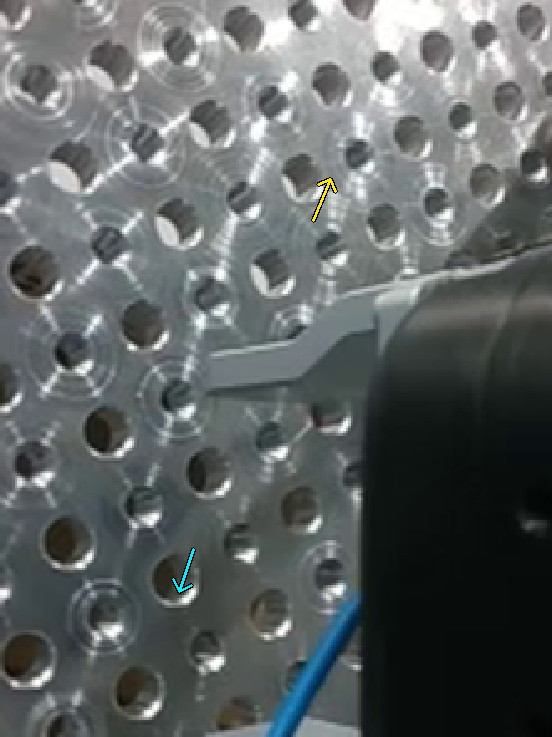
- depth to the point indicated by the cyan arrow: 18cm
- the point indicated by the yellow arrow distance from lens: 21cm
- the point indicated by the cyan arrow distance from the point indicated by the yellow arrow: 8cm
